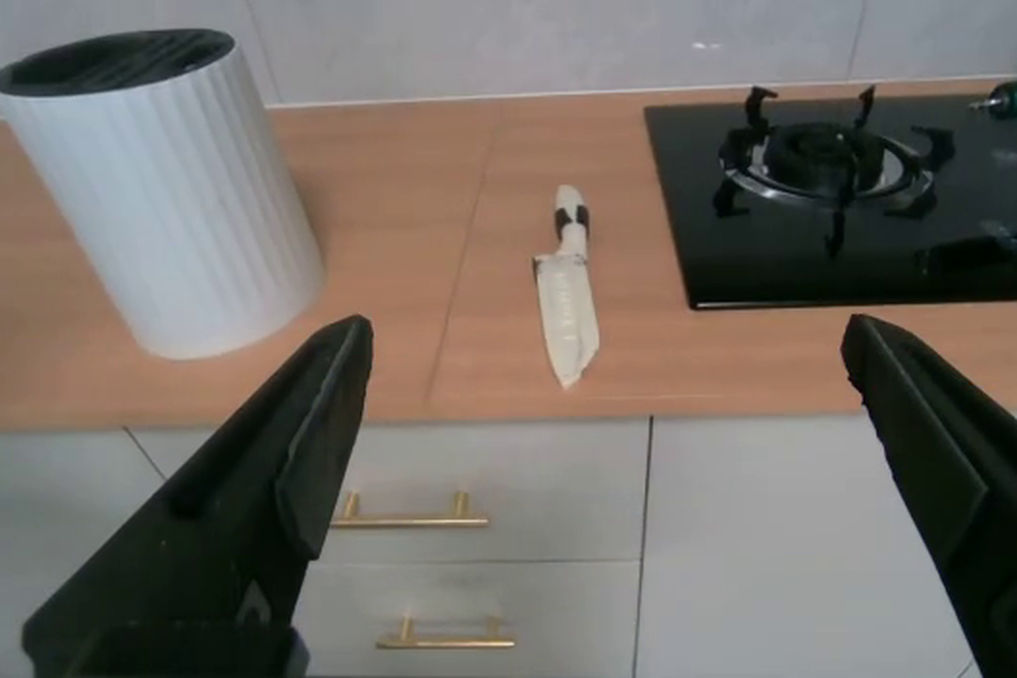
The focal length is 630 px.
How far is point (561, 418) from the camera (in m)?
0.435
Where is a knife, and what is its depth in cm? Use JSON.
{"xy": [569, 289], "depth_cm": 49.5}
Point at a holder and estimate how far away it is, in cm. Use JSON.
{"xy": [164, 183], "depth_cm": 38.8}
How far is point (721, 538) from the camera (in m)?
0.566
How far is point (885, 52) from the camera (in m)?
0.819
